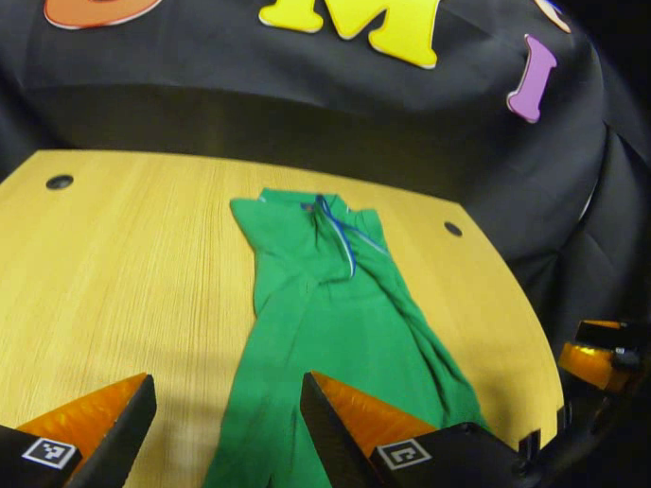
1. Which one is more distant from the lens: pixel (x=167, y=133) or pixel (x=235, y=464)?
pixel (x=167, y=133)
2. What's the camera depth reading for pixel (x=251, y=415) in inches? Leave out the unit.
8.4
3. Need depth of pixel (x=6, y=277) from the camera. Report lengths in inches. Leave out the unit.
7.6
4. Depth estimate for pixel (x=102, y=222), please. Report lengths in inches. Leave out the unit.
12.6
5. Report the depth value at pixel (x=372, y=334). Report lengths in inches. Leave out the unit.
12.9
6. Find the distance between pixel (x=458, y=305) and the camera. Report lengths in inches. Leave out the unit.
17.7
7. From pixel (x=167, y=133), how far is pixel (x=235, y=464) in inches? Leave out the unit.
23.4
